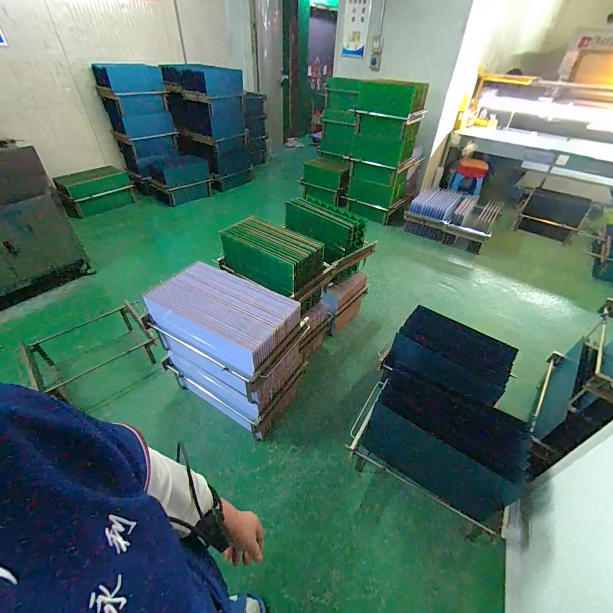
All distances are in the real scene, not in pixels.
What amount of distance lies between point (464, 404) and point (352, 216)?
4.028 ft

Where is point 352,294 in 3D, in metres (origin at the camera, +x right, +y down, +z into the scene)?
(0.301, -0.080, 2.030)

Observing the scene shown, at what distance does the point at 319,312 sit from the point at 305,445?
27.98 inches

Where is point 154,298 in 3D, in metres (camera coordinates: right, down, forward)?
(-0.679, -0.035, 1.377)

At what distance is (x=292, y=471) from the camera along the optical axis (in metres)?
1.465

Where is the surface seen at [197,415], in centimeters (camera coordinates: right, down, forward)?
(-59.6, 59.8, 168.3)

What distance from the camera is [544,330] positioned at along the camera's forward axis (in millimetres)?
2285

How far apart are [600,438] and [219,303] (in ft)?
4.799

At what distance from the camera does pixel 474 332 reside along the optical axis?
1636 mm

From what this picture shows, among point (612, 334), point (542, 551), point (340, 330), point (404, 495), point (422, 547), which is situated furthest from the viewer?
point (340, 330)

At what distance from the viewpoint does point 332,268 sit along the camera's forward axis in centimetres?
174.8

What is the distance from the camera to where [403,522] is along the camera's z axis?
4.368 ft

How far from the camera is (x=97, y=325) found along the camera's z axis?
2.046 metres

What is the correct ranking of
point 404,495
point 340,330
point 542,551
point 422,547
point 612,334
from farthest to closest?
point 340,330 → point 612,334 → point 404,495 → point 422,547 → point 542,551

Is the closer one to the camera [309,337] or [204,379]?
[204,379]

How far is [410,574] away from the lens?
121.8cm

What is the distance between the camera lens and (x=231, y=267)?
5.780 ft

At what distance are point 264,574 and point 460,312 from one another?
2134 millimetres

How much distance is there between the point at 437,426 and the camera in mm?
1490

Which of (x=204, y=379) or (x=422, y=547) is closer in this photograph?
(x=422, y=547)

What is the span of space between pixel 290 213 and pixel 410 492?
1.691m

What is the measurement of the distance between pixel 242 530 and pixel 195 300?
97.4cm

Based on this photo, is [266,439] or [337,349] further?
[337,349]
